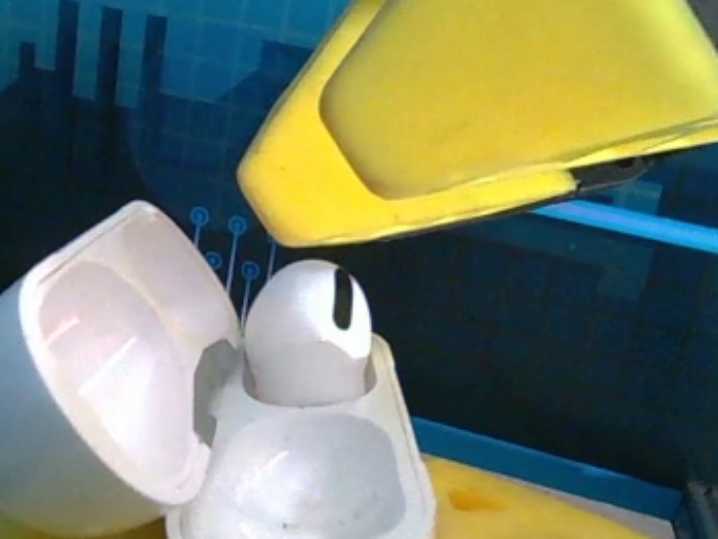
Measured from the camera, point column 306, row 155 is 129 mm away.
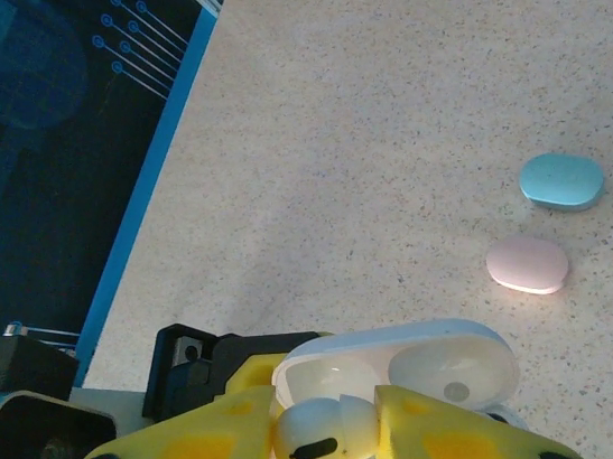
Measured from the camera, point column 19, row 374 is 109 mm away.
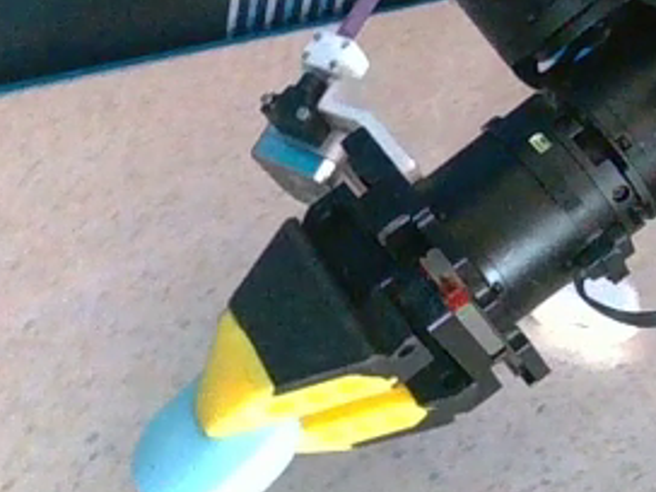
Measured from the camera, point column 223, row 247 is 501 mm away.
